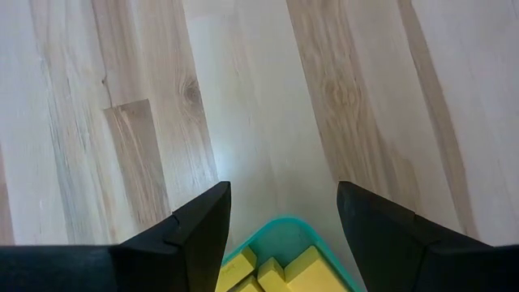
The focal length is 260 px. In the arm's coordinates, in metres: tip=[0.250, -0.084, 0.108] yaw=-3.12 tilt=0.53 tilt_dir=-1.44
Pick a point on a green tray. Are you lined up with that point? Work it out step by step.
Green tray: at (285, 234)
Where the gripper would land: (283, 195)
Error right in the picture ≈ 0.001 m
Error up in the picture ≈ -0.029 m
Picture right, in the arm's axes = (cos(yaw), sin(yaw)) = (cos(-3.12), sin(-3.12)) = (-1.000, -0.022)
Picture up, in the arm's axes = (-sin(yaw), cos(yaw)) = (0.022, -1.000)
Move = error right × picture right + error up × picture up = 0.001 × (-1.000, -0.022) + (-0.029) × (0.022, -1.000) = (-0.002, 0.029) m
Target = tip + move = (0.250, -0.084) + (-0.002, 0.029) = (0.248, -0.055) m
Distance to move = √((-0.002)² + 0.029²) = 0.029 m
Lined up (within 0.02 m)? 0.029 ≥ 0.02, so no
